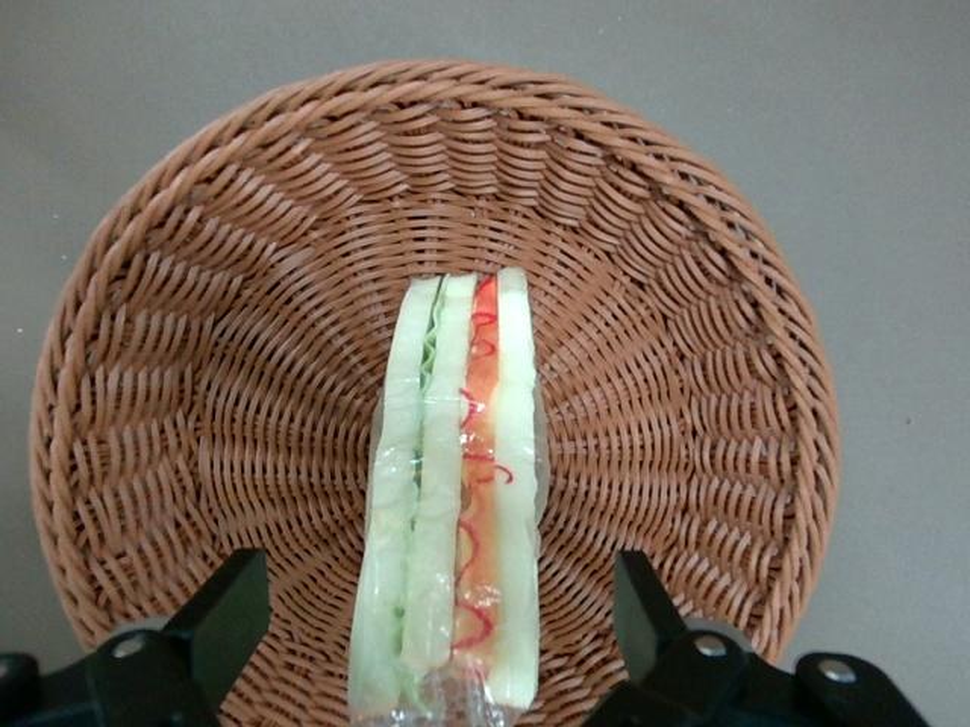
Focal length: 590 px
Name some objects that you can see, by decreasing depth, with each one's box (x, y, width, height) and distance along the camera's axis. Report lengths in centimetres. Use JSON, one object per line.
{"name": "brown wicker basket", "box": [32, 62, 806, 663], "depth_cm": 25.0}
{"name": "wrapped sandwich", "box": [349, 268, 198, 459], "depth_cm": 14.8}

